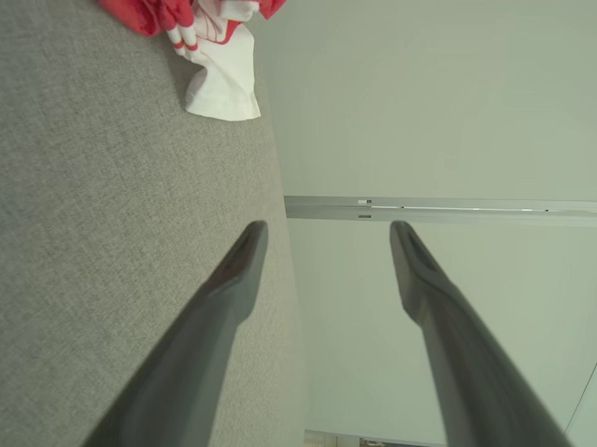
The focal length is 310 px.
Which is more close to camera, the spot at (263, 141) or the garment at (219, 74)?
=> For the spot at (263, 141) versus the garment at (219, 74), closer to the camera is the garment at (219, 74).
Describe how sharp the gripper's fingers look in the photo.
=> The dark gripper fingers are blurry and out of focus.
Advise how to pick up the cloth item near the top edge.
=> Pinch a loose fold and lift gently.
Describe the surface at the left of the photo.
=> It is a plain grey surface with a fine, fabric-like texture.
